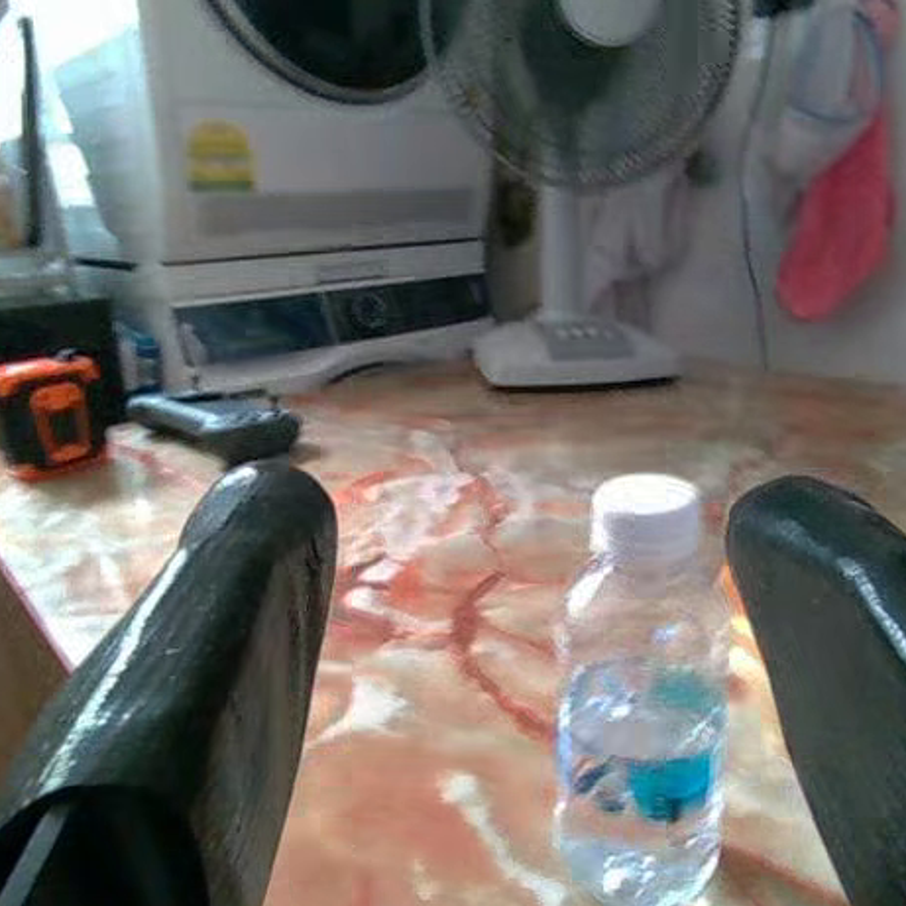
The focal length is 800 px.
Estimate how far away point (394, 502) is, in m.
0.585
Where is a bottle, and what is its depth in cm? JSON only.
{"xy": [639, 696], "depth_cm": 22.6}
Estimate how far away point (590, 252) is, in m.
1.190
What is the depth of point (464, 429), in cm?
76.8
